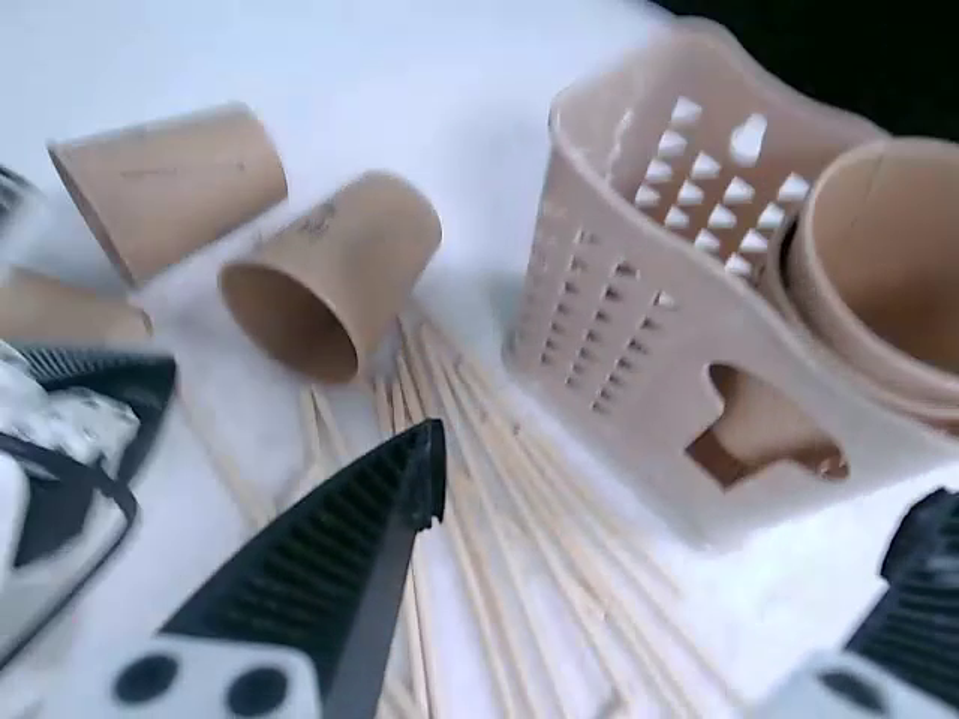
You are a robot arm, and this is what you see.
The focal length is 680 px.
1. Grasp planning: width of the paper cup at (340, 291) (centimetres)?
About 6 cm
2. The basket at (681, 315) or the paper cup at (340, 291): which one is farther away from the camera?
The paper cup
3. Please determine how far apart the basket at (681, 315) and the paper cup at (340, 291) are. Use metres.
About 0.13 m
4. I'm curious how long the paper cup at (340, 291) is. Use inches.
About 4 in
